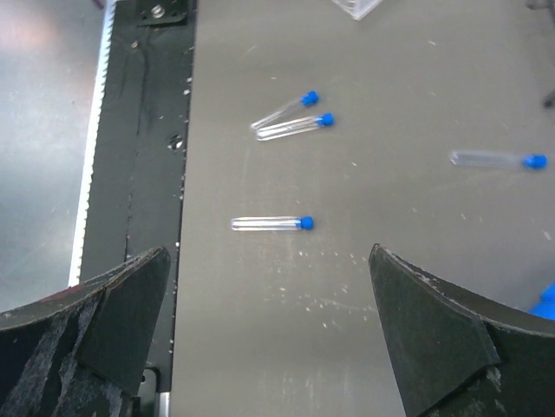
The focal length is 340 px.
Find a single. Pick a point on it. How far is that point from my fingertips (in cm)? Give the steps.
Where the fingertips would meet: pixel (268, 257), depth ≈ 14.9 cm
Single: pixel (270, 224), depth ≈ 36.6 cm
Forward = object depth − fingertip depth = 36.6 − 14.9 = 21.7 cm
Right of the fingertips ≈ -0.4 cm
Down from the fingertips ≈ -0.6 cm
Straight-line distance = √(forward² + right² + down²) = √(21.7² + (-0.4)² + (-0.6)²) = 21.7 cm
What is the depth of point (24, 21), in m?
0.47
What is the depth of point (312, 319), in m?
0.34
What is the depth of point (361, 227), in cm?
35.2
